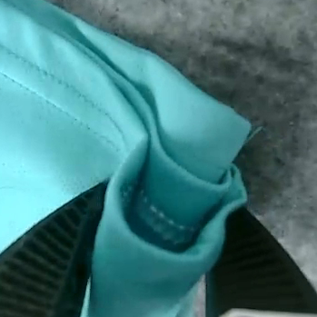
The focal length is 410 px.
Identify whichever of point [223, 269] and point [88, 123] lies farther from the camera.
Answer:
Point [88, 123]
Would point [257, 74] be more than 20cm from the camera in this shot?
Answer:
Nope
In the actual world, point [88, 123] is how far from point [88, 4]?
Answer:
About 3.8cm
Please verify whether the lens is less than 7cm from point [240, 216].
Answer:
Nope
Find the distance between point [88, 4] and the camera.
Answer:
About 12.9cm
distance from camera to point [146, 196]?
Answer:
About 11.7cm
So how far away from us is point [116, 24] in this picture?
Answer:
About 12.7cm
